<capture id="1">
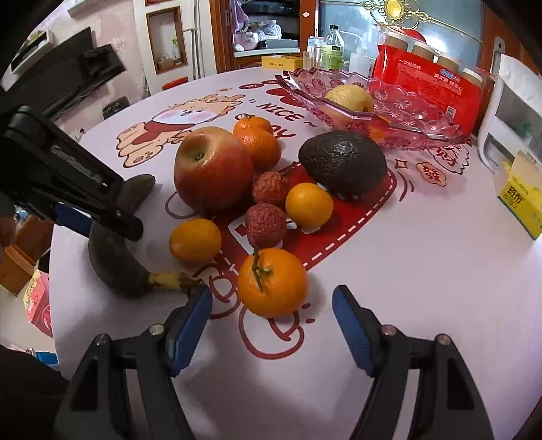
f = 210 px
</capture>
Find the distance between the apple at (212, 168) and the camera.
Roughly 13.4 centimeters
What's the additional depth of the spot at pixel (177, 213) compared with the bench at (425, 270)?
Roughly 4.3 centimeters
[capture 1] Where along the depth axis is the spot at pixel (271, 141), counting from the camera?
Roughly 17.8 centimeters
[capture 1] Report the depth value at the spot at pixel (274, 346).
Roughly 10.5 centimeters
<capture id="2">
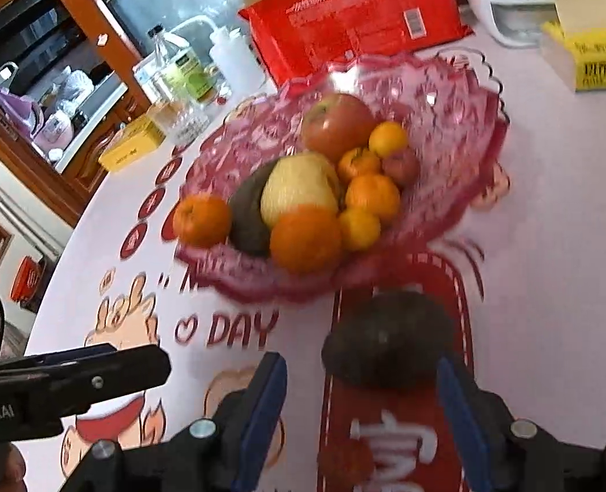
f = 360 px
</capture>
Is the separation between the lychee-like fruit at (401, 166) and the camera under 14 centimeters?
Nope
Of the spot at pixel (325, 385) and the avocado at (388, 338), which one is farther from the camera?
The spot at pixel (325, 385)
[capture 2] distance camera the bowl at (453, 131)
Roughly 24.9 centimeters
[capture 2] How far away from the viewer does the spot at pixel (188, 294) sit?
Roughly 33.7 centimeters
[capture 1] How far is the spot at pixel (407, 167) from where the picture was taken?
Roughly 21.4 centimeters
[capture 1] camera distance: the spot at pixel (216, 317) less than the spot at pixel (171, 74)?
Yep
